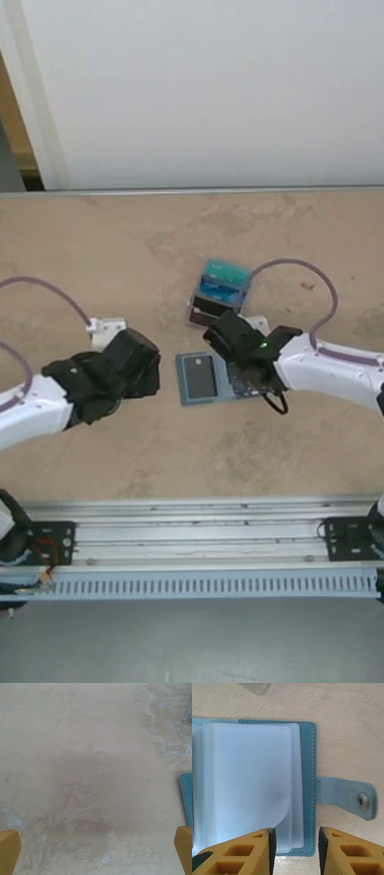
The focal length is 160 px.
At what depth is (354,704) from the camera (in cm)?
12.5

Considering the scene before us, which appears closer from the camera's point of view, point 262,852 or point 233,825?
point 262,852

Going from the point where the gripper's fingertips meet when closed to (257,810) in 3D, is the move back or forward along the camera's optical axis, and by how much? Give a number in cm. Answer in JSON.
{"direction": "forward", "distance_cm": 2.3}

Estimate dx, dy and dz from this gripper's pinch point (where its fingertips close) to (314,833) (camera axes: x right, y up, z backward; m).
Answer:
(0.015, -0.010, -0.030)

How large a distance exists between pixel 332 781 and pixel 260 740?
0.200 ft

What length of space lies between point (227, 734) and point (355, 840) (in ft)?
0.346

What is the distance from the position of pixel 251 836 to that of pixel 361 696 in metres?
0.132

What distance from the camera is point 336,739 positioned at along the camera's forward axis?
0.126m

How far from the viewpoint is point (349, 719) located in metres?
0.125

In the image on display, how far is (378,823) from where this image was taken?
0.429ft

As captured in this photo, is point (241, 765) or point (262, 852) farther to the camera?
point (241, 765)

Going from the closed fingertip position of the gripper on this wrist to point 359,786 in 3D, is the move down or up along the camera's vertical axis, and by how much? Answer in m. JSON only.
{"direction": "up", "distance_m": 0.029}

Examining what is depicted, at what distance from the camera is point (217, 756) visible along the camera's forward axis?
4.54 inches

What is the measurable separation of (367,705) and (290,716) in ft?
0.212

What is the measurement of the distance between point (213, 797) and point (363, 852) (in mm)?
103

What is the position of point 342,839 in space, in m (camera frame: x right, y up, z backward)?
(0.026, -0.029, -0.073)

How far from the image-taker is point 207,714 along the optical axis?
12.0 cm

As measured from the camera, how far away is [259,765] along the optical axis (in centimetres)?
11.4

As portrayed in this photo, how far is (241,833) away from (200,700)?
103 mm

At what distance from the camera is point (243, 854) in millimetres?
75

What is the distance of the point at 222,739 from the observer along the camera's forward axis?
11.4 centimetres

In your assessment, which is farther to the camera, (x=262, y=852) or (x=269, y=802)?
(x=269, y=802)

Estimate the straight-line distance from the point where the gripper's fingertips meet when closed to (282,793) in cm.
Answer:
3.4

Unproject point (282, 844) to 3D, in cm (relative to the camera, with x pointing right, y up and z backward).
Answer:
(-0.4, -5.0, -12.1)

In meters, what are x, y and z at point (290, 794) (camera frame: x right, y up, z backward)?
(0.002, -0.012, -0.119)
